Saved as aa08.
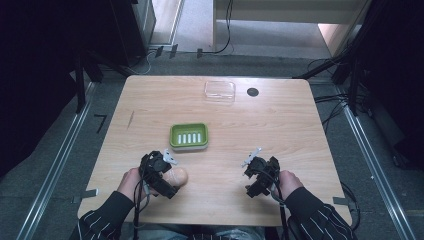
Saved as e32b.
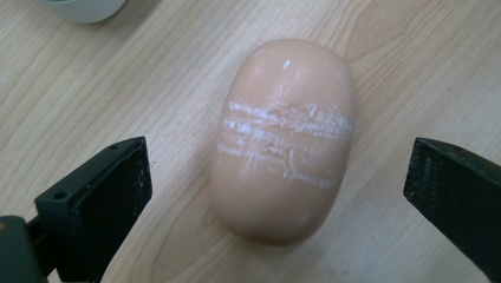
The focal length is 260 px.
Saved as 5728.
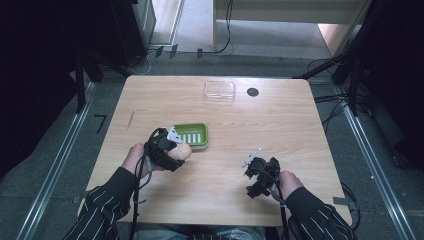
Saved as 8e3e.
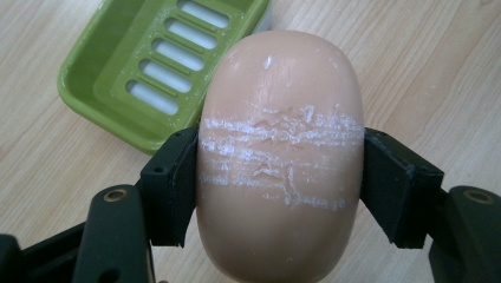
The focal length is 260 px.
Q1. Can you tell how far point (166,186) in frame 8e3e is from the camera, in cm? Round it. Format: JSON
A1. {"estimate_cm": 7}

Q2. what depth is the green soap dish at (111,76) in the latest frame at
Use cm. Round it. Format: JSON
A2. {"estimate_cm": 18}

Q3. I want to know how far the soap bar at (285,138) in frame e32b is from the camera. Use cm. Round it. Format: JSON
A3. {"estimate_cm": 10}

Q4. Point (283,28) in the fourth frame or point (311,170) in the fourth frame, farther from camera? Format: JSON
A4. {"estimate": "point (283,28) in the fourth frame"}

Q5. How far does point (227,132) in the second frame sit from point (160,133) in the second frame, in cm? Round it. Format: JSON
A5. {"estimate_cm": 4}

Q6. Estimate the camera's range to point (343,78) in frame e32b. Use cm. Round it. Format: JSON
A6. {"estimate_cm": 11}

